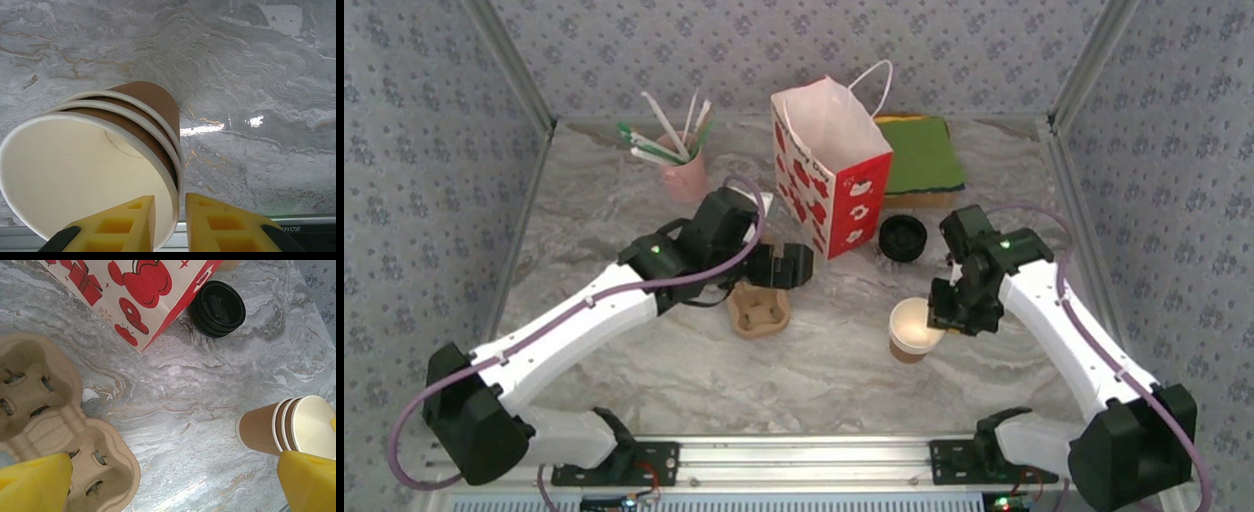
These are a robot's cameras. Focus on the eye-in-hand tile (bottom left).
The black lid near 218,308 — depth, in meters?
0.351 m
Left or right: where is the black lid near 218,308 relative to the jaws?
right
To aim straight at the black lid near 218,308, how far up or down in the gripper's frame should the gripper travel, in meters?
0.040 m up
